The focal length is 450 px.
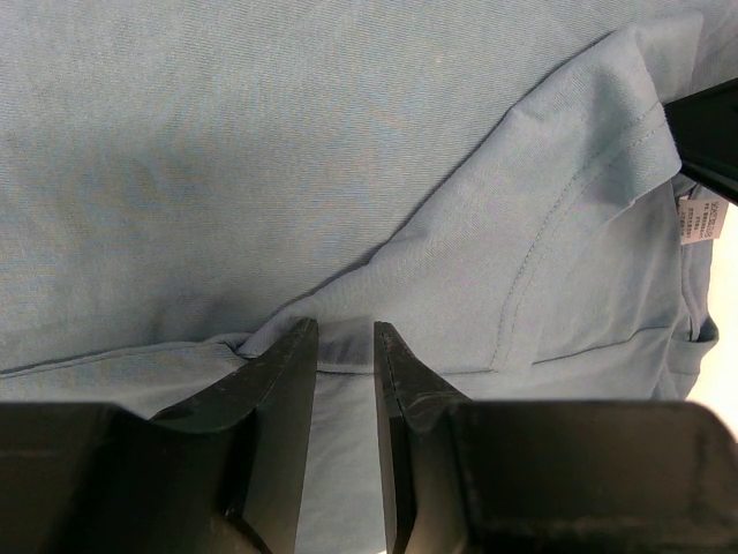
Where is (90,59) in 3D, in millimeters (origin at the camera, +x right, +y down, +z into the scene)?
(-66, -54, 109)

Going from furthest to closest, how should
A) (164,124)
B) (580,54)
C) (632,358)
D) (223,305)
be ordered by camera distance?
1. (632,358)
2. (580,54)
3. (223,305)
4. (164,124)

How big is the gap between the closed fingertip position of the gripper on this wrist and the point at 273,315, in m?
0.024

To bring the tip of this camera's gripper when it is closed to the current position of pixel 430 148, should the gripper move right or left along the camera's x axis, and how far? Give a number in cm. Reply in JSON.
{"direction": "right", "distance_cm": 3.0}

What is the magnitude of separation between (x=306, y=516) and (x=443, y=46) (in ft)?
0.607

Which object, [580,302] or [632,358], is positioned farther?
[632,358]

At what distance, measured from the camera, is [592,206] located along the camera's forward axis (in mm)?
190

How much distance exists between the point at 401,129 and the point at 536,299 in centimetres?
9.9

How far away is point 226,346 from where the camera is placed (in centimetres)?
14.3

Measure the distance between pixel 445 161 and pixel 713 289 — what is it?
227 mm

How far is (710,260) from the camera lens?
10.33 inches

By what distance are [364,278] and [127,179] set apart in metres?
0.078

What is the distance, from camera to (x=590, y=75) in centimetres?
16.2

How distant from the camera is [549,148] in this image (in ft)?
0.562

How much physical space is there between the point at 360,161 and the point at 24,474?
13.0cm

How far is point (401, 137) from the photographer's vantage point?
15.2 centimetres

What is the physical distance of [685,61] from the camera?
0.186 m

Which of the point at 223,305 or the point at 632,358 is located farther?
the point at 632,358

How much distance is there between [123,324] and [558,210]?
6.58 inches

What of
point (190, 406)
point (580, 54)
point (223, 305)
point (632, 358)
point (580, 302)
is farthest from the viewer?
point (632, 358)

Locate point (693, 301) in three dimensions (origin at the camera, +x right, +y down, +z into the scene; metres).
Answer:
(0.196, 0.012, 0.264)

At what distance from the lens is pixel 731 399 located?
0.342 m

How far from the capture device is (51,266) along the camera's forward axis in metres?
0.119

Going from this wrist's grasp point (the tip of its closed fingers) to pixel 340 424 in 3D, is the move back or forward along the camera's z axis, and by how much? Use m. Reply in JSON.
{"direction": "forward", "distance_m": 0.028}

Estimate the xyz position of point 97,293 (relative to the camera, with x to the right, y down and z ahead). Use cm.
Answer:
(-7.4, 0.3, 12.6)

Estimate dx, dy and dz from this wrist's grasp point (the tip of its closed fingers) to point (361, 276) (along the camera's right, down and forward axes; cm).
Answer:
(0.6, -1.8, 0.6)

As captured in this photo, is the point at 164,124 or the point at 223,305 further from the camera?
the point at 223,305
